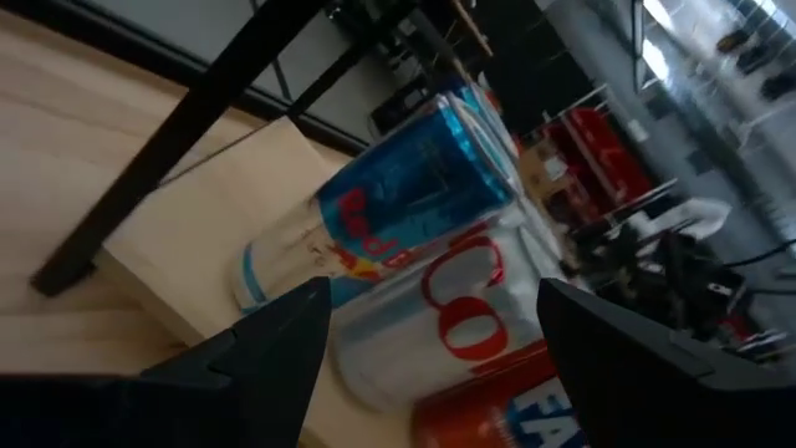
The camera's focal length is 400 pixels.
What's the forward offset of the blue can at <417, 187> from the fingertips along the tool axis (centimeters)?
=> 5.1 centimeters
